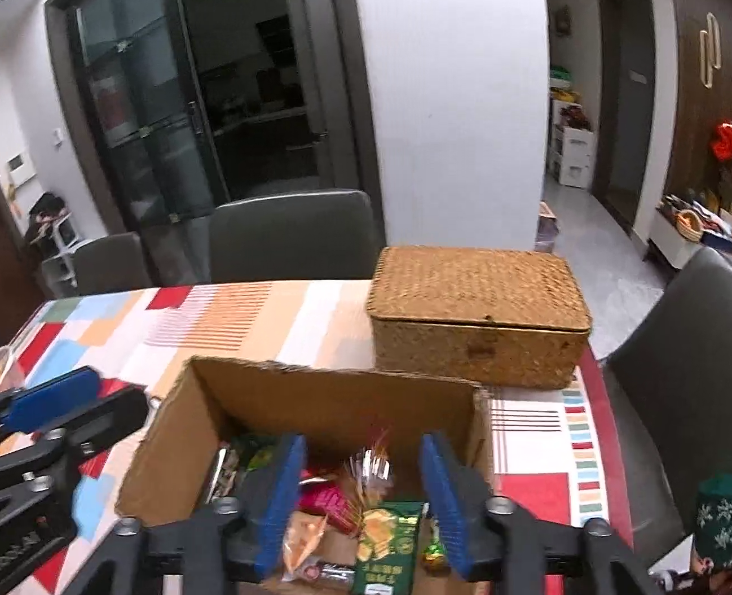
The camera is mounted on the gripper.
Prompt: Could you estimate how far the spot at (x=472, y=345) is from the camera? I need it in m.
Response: Around 0.358 m.

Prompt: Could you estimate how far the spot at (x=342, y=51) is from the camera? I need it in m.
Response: Around 0.990 m.

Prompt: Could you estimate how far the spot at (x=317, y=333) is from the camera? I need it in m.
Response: Around 0.496 m.

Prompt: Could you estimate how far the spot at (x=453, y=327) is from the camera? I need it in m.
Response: Around 0.350 m.

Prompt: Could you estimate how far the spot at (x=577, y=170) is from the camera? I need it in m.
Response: Around 2.758 m.

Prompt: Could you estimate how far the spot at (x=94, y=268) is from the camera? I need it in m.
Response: Around 0.759 m.

